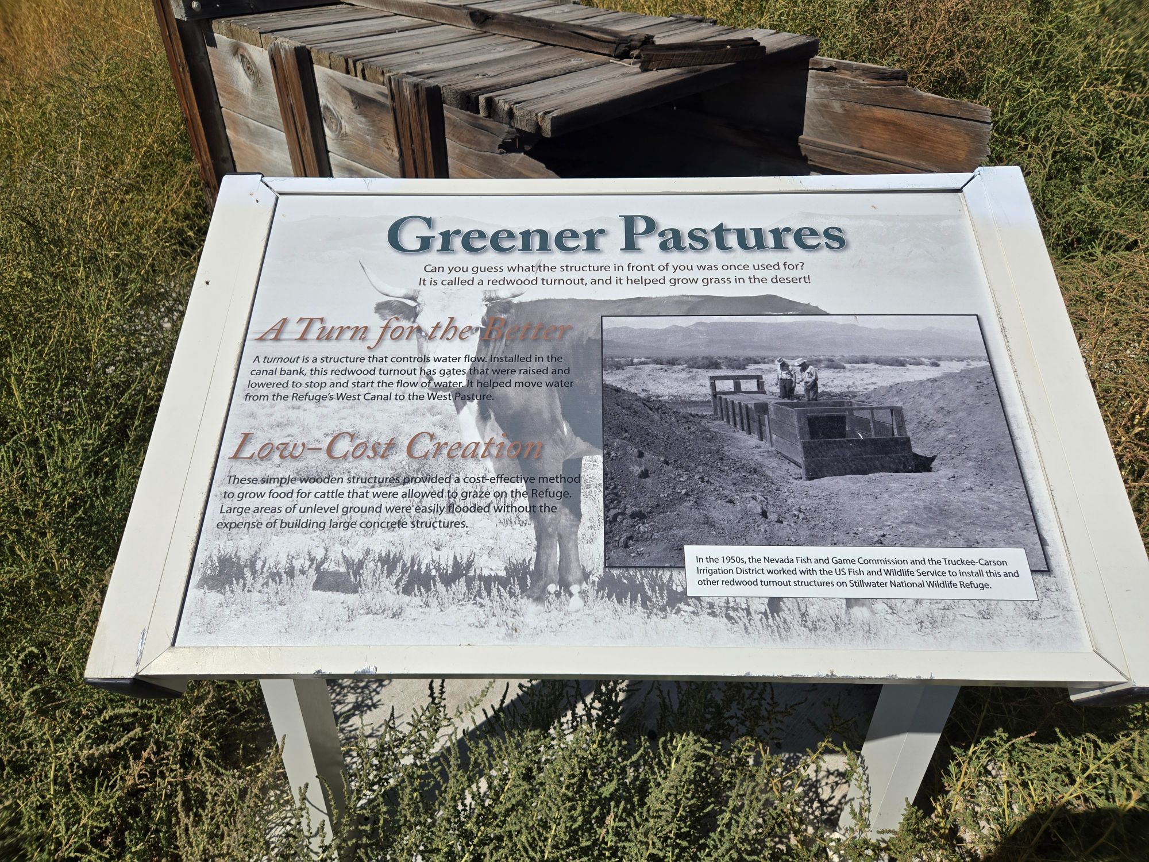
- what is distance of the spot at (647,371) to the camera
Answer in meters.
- ~1.574 meters
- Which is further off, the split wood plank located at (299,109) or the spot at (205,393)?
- the split wood plank located at (299,109)
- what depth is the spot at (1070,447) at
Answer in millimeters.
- ~1507 millimeters
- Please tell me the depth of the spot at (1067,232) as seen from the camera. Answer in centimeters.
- ~325.2 centimeters
